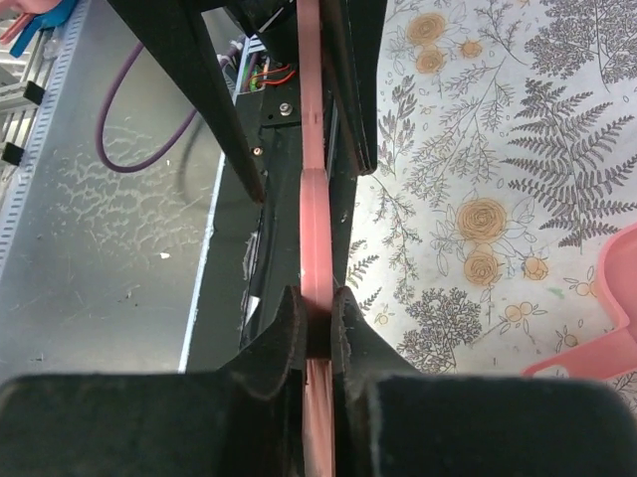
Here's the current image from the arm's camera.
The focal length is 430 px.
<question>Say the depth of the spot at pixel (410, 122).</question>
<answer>16.2in</answer>
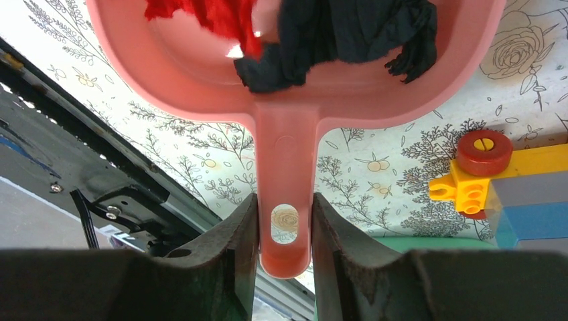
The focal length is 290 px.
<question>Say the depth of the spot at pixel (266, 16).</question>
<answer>4.6in</answer>
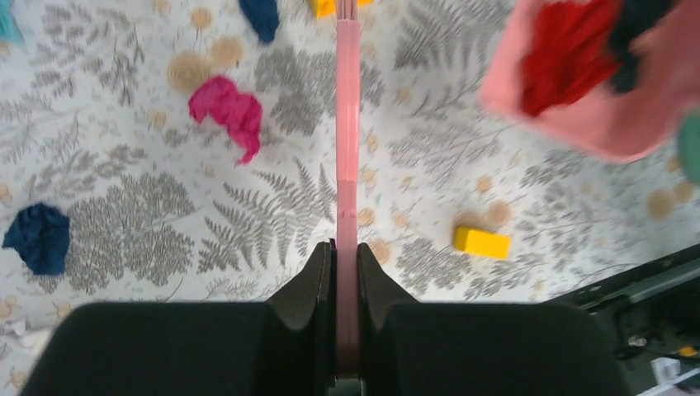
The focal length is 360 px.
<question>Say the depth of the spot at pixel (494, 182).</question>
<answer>15.6in</answer>
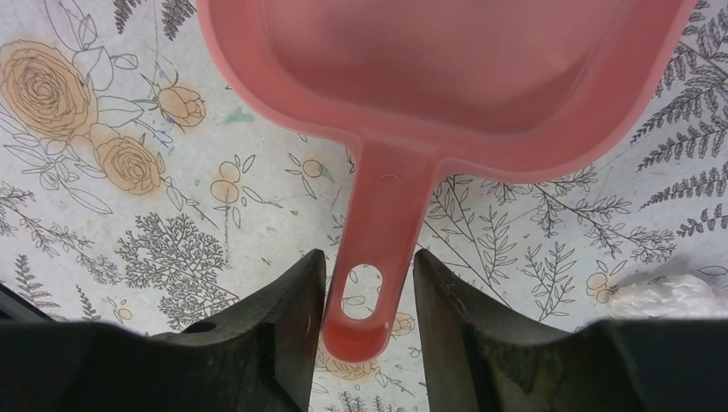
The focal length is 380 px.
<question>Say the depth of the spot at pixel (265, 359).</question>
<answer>2.6in</answer>
